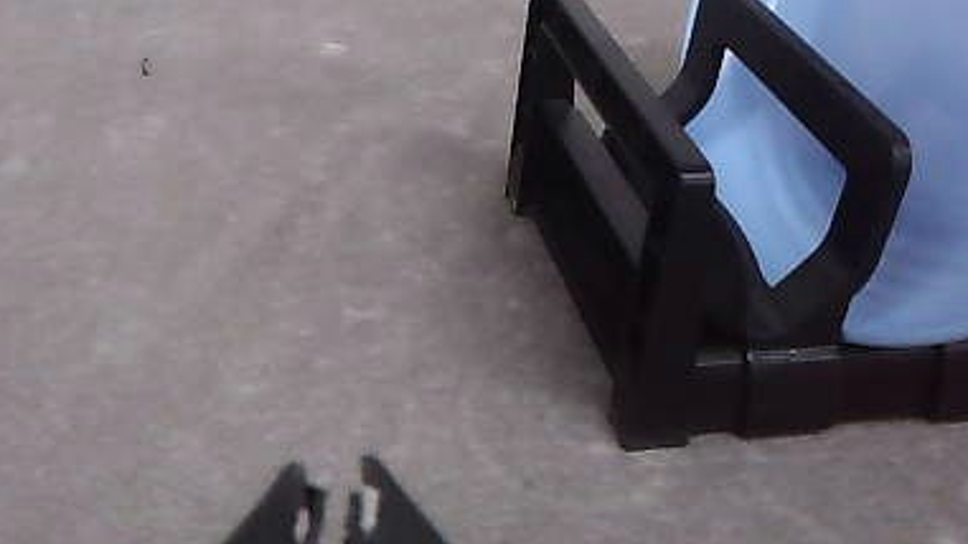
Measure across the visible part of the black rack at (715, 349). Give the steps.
Real span ≈ 10.1 cm
Edges: (791, 32), (826, 425)
Apparent span = √((826 - 791)² + (425 - 32)²) = 395 px
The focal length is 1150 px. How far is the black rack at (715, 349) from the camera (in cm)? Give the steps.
Distance = focal length × real span / apparent span = 1150 × 10.1 / 395 = 29.4 cm
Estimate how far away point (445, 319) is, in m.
0.33
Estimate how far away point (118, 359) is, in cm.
31.3
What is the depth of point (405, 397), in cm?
30.2
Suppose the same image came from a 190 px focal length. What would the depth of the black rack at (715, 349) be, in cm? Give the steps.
Distance = focal length × real span / apparent span = 190 × 10.1 / 395 = 4.9 cm
